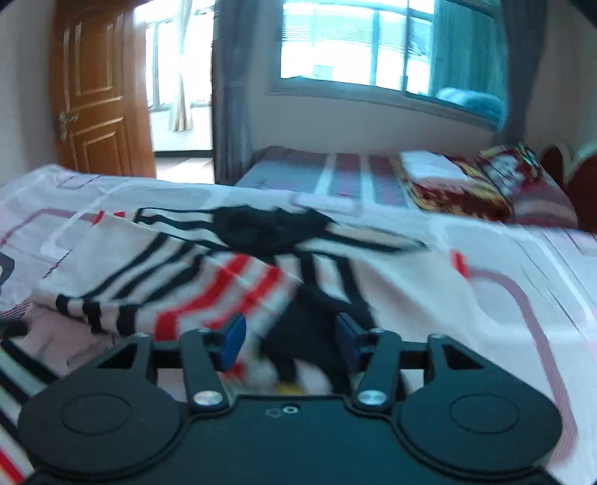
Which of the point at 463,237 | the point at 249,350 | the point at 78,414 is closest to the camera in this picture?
the point at 78,414

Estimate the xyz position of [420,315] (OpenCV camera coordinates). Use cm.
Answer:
(11.5, 5.4, 22.7)

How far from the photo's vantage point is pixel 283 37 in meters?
1.413

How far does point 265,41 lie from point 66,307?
6.178ft

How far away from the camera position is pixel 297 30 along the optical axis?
1416 mm

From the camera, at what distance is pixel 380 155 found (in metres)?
1.717

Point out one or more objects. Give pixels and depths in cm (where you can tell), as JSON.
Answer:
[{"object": "wooden door", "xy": [97, 93], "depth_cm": 137.2}, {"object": "window", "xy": [355, 45]}, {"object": "folded white towel", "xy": [429, 164], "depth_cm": 121.0}, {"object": "garment", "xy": [310, 328], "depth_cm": 21.6}]

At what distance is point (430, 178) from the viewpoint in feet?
3.555

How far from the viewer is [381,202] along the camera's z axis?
1143 mm

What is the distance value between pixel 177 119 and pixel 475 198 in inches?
134.25

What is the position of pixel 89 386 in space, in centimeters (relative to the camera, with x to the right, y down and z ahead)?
(-5.4, 3.5, 5.4)

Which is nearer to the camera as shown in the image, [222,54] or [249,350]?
[249,350]

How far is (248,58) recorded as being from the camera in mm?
1450

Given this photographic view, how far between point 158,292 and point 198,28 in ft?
12.606

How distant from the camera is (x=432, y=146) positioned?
5.280ft

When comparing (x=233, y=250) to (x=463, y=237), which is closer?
(x=233, y=250)

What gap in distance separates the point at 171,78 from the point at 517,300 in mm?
3943

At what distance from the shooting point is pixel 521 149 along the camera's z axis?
3.755 feet
